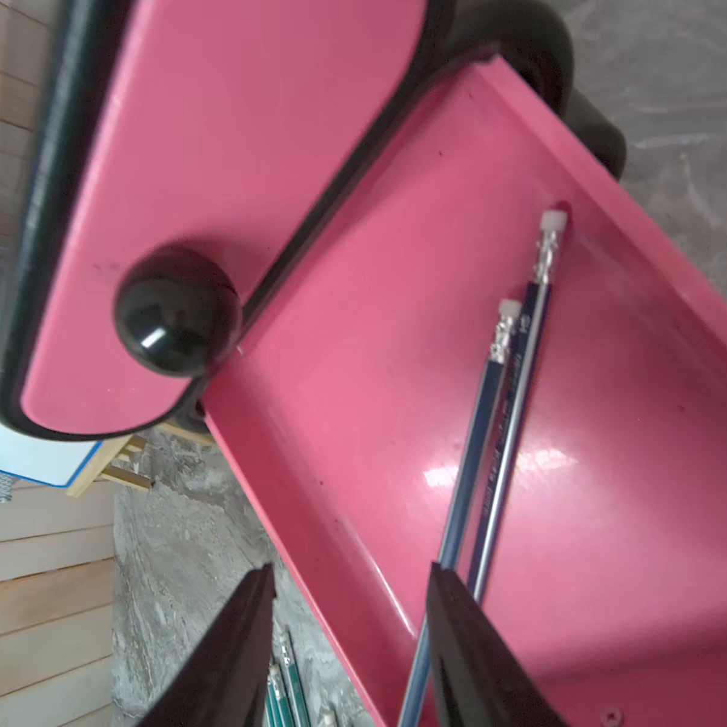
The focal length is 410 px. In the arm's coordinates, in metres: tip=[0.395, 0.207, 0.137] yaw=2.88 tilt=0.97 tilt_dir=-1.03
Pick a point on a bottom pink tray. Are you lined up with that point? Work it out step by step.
Bottom pink tray: pixel (722, 579)
Spot straight below the gripper: (515, 531)
Offset right in the picture ≈ 0.055 m
Offset up in the picture ≈ -0.006 m
Picture right, in the arm's axes = (cos(yaw), sin(yaw)) = (cos(2.88), sin(2.88)) = (-0.966, 0.259)
Picture up, in the arm's axes = (-sin(yaw), cos(yaw)) = (-0.259, -0.966)
Move = offset right × picture right + offset up × picture up = 0.055 × (-0.966, 0.259) + (-0.006) × (-0.259, -0.966) = (-0.052, 0.020) m
Target = tip + move = (0.395, 0.207) + (-0.052, 0.020) = (0.343, 0.227) m
Length of the move = √((-0.052)² + 0.020²) = 0.056 m
Lined up (within 0.02 m)? 0.056 ≥ 0.02, so no
